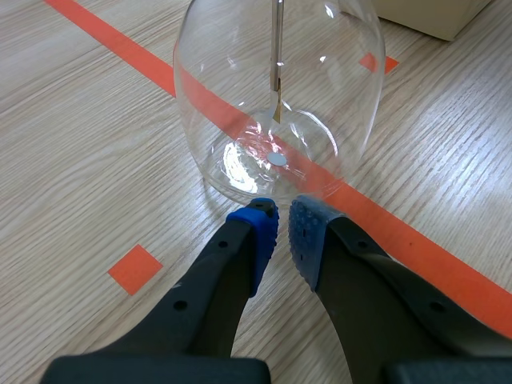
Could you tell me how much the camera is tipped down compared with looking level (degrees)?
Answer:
57 deg
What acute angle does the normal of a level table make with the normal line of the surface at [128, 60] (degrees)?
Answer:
0 deg
